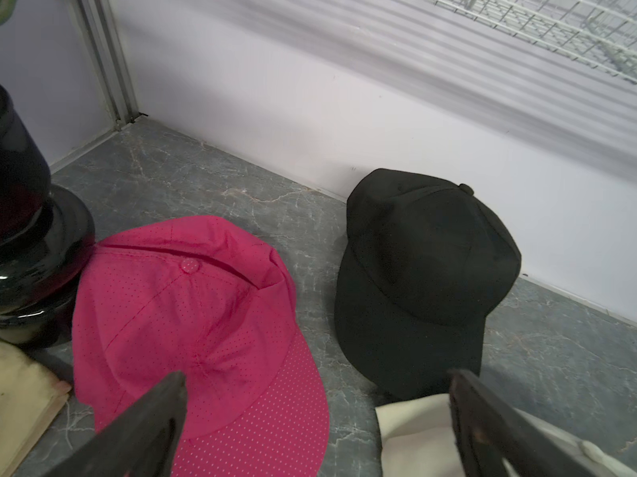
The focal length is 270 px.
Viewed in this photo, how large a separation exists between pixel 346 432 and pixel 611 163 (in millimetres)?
420

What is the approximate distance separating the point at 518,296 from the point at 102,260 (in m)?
0.510

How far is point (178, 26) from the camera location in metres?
0.369

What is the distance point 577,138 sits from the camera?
32.4 cm

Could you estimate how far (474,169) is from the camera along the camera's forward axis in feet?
1.236

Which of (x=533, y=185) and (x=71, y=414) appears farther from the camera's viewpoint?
(x=533, y=185)

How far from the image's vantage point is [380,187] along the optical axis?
282 mm

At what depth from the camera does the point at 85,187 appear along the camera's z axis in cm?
33.3

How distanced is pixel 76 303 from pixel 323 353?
0.224 meters

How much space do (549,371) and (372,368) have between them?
245mm

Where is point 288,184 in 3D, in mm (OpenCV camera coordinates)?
(-49, -80, 424)

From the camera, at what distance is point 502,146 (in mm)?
351

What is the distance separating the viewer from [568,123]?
1.042 ft

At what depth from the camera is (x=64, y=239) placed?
19.3cm

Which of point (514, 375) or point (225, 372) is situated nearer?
point (225, 372)

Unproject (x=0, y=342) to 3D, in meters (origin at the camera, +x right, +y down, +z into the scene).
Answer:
(-0.263, 0.081, 0.216)

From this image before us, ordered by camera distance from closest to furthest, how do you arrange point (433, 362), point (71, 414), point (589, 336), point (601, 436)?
point (71, 414)
point (433, 362)
point (601, 436)
point (589, 336)

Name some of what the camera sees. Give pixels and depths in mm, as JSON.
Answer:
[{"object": "hot pink cap", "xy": [191, 313], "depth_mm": 241}]
